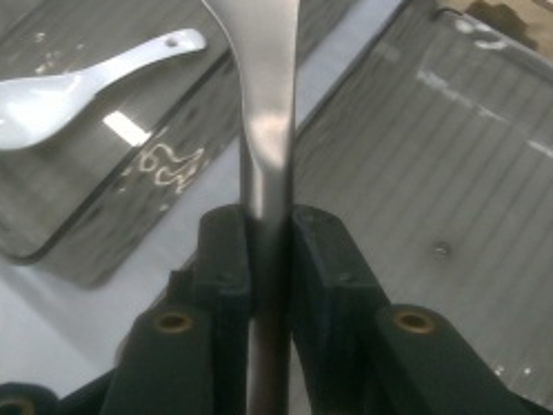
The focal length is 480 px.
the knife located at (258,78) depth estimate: 91 mm
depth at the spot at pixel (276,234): 89 mm
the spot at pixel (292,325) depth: 89 mm
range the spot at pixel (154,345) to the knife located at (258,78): 53 mm
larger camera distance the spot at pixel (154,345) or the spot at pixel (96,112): The spot at pixel (96,112)
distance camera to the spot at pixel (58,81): 245 mm
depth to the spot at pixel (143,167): 184 mm
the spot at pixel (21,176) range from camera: 243 mm
